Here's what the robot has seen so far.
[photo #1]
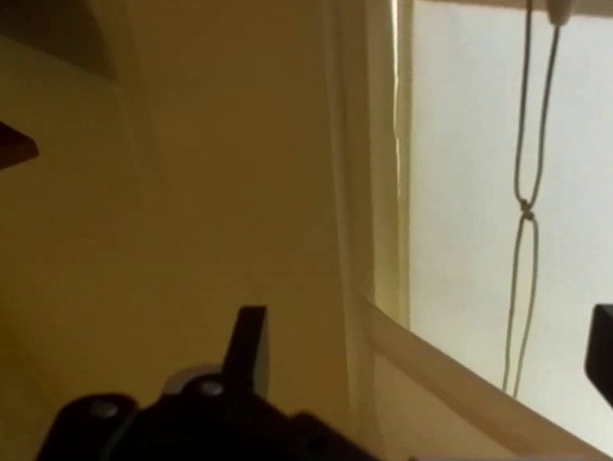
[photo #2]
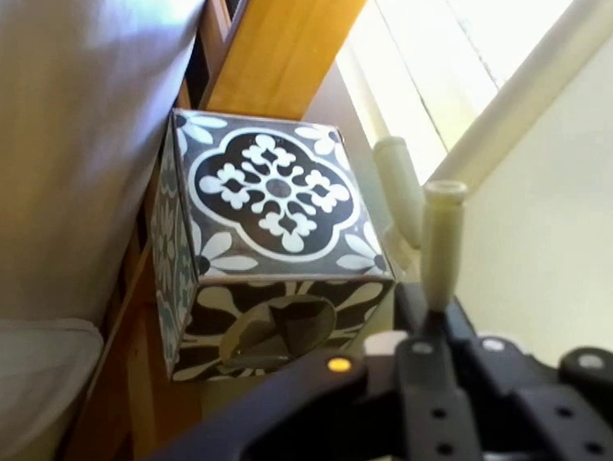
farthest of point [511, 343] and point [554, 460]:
point [511, 343]
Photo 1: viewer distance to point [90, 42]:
41.8 centimeters
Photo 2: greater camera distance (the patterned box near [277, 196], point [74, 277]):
point [74, 277]
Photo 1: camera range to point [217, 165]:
35.0 centimeters
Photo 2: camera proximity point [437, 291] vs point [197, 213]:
point [437, 291]
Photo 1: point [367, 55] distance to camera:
22.7 centimeters
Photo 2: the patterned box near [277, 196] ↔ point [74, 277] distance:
40.8 centimeters
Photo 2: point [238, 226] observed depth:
32.3 centimeters
